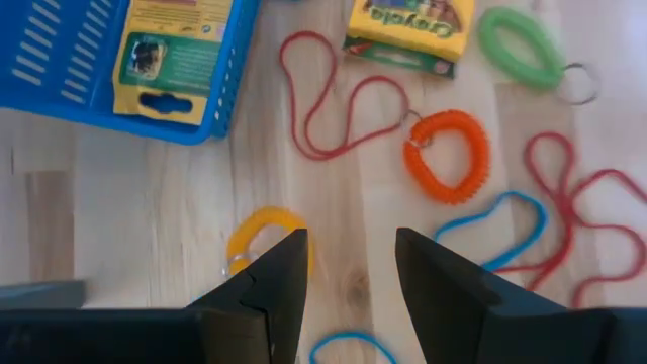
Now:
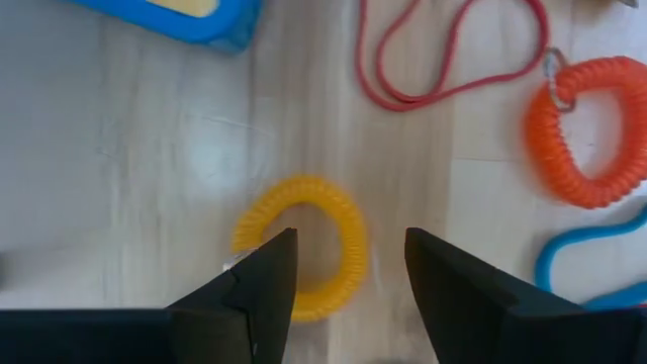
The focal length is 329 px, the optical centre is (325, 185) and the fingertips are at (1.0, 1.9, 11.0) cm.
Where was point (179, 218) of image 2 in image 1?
[192, 243]
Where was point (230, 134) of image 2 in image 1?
[221, 188]
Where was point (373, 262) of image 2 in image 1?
[319, 260]
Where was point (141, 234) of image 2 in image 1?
[170, 256]
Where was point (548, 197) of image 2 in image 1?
[429, 202]
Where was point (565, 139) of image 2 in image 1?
[427, 163]
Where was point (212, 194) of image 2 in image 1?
[213, 226]
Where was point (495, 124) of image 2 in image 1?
[385, 160]
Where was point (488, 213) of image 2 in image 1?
[392, 217]
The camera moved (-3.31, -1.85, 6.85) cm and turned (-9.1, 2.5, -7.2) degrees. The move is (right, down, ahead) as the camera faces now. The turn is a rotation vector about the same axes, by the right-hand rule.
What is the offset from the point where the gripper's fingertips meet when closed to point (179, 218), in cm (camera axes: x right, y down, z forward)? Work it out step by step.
In image 1: (192, 243)
Lens distortion: small
With the camera's turn undone = (192, 243) rotated by (9.1, -2.5, 7.2) degrees = (174, 173)
Parallax in y = 173 − 218 = -45 px
Pixels from centre = 173 − 185 = -12 px
Depth = (focal length × move down − pixels from centre × move ahead) ÷ parallax = (329 × (-1.85) − (-12) × 6.85) ÷ (-45) = (-608.65 − (-82.2)) ÷ (-45) = -526.45 ÷ (-45) = 11.7 cm
Right of the camera = (x − centre x) × depth ÷ focal length = (179 − 325) × 11.7 ÷ 329 = -5.2 cm
Down from the camera = (y − centre y) × depth ÷ focal length = (218 − 185) × 11.7 ÷ 329 = 1.2 cm
From the fingertips = (right, down, depth) − fingertips = (-5.2, 1.2, 11.7) − (1.0, 1.9, 11.0) = (-6.2, -0.7, 0.7) cm
Would closing now pinch that exact spot? no
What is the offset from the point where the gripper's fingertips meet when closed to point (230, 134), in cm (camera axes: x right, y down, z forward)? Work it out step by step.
In image 1: (221, 188)
Lens distortion: small
With the camera's turn undone = (221, 188) rotated by (9.1, -2.5, 7.2) degrees = (207, 121)
Parallax in x = 207 − 230 = -23 px
Pixels from centre = 207 − 325 = -118 px
Depth = (focal length × move right − pixels from centre × move ahead) ÷ parallax = (329 × (-3.31) − (-118) × 6.85) ÷ (-23) = (-1088.99 − (-808.3)) ÷ (-23) = -280.69 ÷ (-23) = 12.2 cm
Right of the camera = (x − centre x) × depth ÷ focal length = (230 − 325) × 12.2 ÷ 329 = -3.5 cm
Down from the camera = (y − centre y) × depth ÷ focal length = (134 − 185) × 12.2 ÷ 329 = -1.9 cm
From the fingertips = (right, down, depth) − fingertips = (-3.5, -1.9, 12.2) − (1.0, 1.9, 11.0) = (-4.5, -3.8, 1.2) cm
Would closing now pinch that exact spot? no
